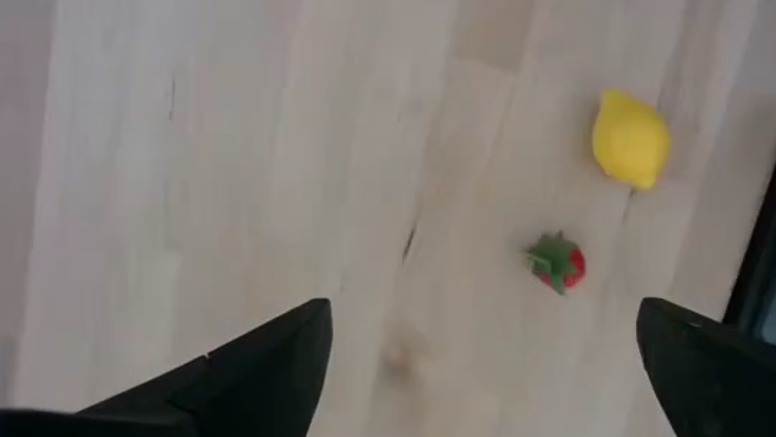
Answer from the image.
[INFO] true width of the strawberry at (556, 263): 3.9 cm
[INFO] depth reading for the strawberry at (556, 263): 30.9 cm
